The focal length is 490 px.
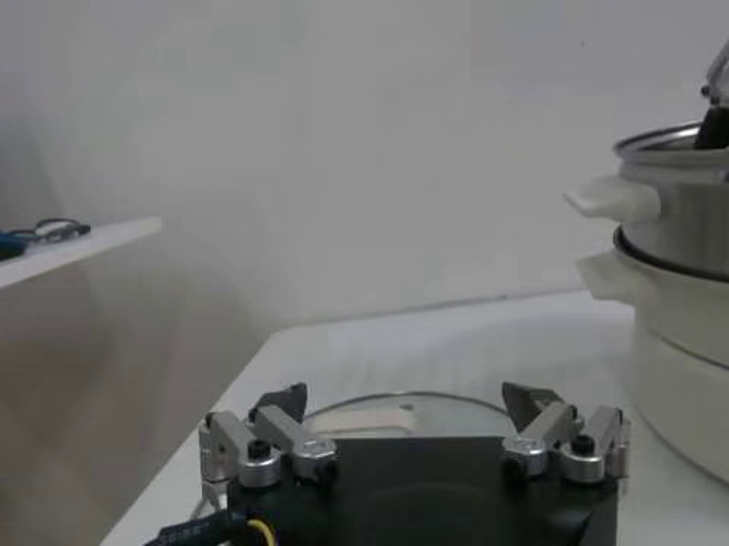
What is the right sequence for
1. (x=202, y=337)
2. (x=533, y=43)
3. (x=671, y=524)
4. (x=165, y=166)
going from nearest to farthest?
(x=671, y=524), (x=533, y=43), (x=165, y=166), (x=202, y=337)

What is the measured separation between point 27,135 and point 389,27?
0.56 m

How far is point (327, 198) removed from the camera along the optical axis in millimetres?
702

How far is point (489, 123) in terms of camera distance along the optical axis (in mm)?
640

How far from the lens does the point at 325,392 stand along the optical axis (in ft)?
1.76

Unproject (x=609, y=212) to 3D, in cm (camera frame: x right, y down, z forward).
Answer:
(15.6, -3.8, 30.4)

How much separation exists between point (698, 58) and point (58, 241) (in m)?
0.79

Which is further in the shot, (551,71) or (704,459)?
(551,71)

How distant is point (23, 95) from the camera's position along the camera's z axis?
0.73m

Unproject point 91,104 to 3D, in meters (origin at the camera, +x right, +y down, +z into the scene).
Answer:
(-0.397, -0.244, 0.719)

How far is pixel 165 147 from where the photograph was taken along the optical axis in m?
0.72

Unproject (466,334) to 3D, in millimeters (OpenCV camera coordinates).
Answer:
(130, 78, 614)

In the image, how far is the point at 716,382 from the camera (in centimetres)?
27.7

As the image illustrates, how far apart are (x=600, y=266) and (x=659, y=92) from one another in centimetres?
39.1

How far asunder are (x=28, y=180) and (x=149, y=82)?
25.9 centimetres

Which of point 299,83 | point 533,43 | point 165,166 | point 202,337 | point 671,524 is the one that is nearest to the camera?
point 671,524

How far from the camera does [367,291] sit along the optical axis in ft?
2.40

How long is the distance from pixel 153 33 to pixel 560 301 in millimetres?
666

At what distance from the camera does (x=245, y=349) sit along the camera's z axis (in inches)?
31.17

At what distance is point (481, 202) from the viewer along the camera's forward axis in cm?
67.0

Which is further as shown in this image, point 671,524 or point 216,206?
point 216,206

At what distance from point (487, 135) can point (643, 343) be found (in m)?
0.38

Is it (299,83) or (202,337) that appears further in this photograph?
(202,337)
